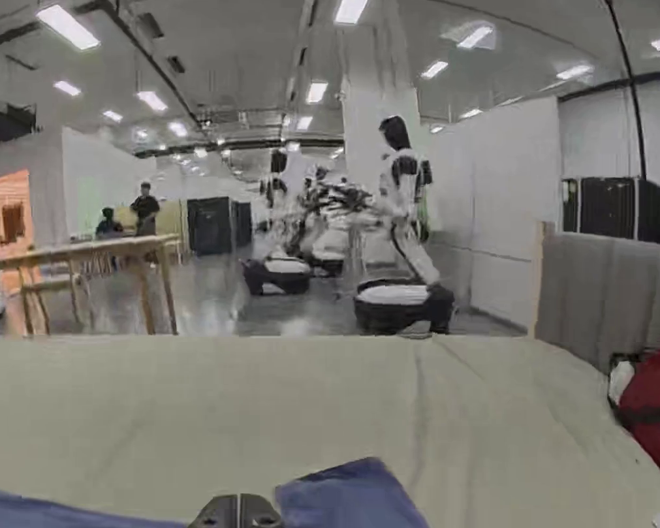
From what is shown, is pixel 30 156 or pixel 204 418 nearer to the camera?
pixel 204 418

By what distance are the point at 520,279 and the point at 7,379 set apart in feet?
10.29

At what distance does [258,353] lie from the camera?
92.9 cm

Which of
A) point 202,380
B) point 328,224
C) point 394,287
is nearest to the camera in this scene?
point 202,380

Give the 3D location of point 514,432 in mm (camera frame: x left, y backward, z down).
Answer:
(-344, -571, 271)

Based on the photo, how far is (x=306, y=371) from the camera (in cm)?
81.7

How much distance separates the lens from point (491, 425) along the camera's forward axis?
1.954ft

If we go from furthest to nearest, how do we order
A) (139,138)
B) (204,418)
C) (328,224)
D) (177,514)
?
(139,138) > (328,224) > (204,418) > (177,514)

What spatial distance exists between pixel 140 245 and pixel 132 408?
1.33 metres

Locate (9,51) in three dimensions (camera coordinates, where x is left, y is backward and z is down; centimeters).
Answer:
(592.1, -488.2, -491.2)

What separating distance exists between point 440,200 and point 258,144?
5742mm

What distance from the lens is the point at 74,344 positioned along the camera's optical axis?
36.96 inches

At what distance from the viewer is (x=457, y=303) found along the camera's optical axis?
355.6 cm

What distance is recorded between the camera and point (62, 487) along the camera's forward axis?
33.4cm

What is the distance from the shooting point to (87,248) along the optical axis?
1635 mm

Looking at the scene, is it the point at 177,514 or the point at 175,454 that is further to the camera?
the point at 175,454

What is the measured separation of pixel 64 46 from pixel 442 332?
8253mm

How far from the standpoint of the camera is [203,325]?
2845 mm

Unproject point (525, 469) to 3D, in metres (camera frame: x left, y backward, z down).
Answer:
(-0.316, -0.464, 0.283)

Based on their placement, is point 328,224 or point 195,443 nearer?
point 195,443

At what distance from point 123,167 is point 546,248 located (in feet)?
28.04

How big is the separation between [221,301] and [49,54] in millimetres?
6921

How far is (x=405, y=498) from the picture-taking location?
15.39 inches
